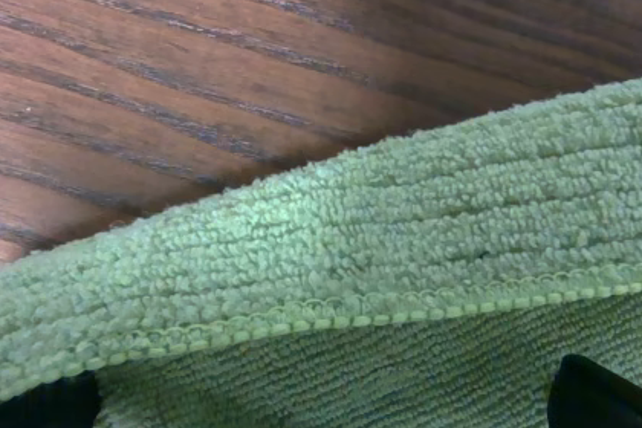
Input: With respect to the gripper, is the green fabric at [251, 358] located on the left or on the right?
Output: left
